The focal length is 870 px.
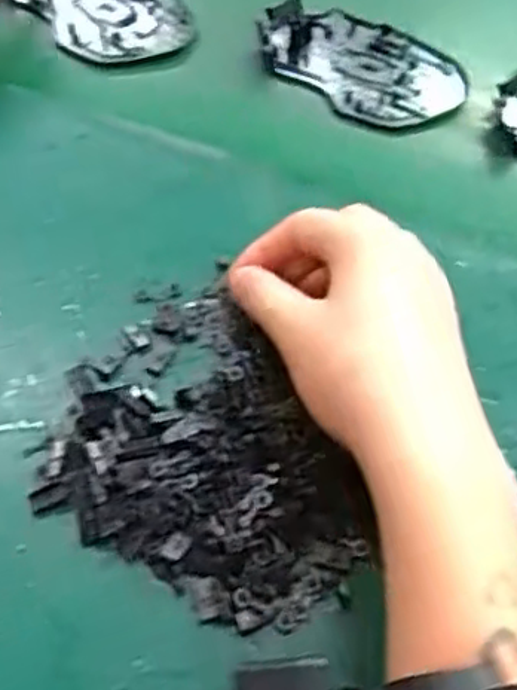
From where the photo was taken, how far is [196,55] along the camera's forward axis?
464 mm

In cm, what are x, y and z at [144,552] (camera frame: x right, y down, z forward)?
(-4.1, 7.4, 32.4)

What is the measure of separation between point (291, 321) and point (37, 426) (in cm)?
11.3

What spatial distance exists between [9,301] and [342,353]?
0.165 metres

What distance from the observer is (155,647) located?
0.313 m

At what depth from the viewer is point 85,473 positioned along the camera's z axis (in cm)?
33.5

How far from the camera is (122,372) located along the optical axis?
0.358m

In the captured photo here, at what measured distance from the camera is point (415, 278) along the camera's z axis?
0.321 metres

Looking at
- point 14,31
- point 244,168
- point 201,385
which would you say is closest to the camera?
point 201,385

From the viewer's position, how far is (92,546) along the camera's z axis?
0.327 metres

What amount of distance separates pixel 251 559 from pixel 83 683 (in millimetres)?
68

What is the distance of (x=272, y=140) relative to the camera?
44.0cm

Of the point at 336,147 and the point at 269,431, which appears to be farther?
the point at 336,147

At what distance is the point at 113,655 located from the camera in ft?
1.022

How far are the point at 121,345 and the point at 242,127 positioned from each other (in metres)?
0.147

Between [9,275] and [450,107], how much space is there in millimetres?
242

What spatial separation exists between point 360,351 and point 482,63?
325 mm

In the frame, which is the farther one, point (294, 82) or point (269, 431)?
point (294, 82)

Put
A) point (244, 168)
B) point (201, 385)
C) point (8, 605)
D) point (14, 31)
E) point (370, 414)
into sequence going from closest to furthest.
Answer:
point (370, 414) → point (8, 605) → point (201, 385) → point (244, 168) → point (14, 31)

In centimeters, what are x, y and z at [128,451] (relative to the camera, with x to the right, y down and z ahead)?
(-4.9, 4.0, 33.8)

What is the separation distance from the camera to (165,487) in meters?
0.328

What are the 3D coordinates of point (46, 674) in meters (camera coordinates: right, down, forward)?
(-0.071, 0.110, 0.309)

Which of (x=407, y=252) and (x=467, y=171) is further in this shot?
(x=467, y=171)
